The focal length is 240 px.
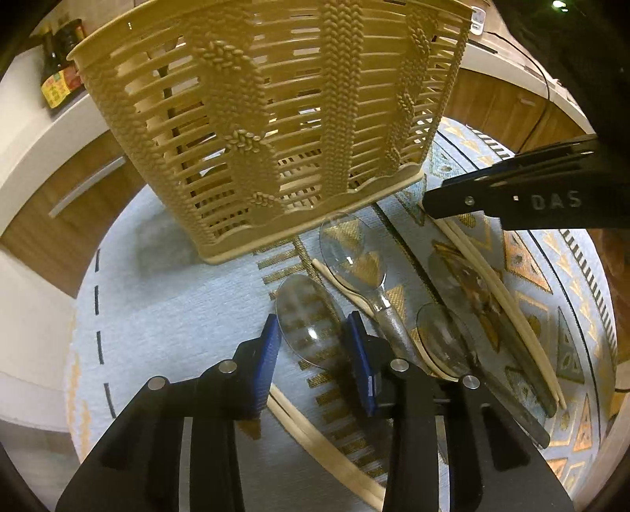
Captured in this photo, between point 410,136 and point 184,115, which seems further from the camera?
point 410,136

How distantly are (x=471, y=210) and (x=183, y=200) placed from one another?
0.150m

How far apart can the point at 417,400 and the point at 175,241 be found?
173 mm

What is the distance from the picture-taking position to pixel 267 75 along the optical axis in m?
0.062

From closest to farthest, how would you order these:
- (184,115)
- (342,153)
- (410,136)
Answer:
(184,115) → (342,153) → (410,136)

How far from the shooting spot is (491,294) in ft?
0.433

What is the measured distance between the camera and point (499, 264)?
0.465ft

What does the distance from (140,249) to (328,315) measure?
0.151m

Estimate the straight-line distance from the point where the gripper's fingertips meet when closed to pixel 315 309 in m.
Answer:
0.009

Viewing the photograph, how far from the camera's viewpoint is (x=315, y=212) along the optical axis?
0.483 ft

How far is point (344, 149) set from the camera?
11.1 centimetres

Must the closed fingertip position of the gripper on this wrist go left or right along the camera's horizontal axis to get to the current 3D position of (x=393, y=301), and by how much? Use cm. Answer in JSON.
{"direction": "right", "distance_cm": 4.6}

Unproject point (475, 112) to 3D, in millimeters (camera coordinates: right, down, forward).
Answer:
(352, -325, 366)

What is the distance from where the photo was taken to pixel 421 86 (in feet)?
0.299

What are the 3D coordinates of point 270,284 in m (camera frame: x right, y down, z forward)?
(-0.026, 0.013, 0.140)

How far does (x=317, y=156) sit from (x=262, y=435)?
0.474ft

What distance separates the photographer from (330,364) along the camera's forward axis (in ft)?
0.389

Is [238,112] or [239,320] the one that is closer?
[238,112]

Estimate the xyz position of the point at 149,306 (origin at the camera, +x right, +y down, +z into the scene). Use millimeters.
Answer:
(-111, 30, 134)

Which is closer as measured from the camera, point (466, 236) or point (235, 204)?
point (235, 204)

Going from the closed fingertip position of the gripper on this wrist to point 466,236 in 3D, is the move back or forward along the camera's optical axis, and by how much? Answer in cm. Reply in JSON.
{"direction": "forward", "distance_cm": 2.0}

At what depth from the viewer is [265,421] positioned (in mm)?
105

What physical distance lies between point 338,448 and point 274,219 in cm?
13.2

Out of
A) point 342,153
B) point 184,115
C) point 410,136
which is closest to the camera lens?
point 184,115

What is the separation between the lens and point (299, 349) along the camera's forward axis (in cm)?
12.3

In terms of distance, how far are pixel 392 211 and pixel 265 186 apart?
0.094 metres

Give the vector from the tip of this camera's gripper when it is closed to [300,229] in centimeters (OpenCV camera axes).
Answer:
(-0.9, -5.5, 2.2)
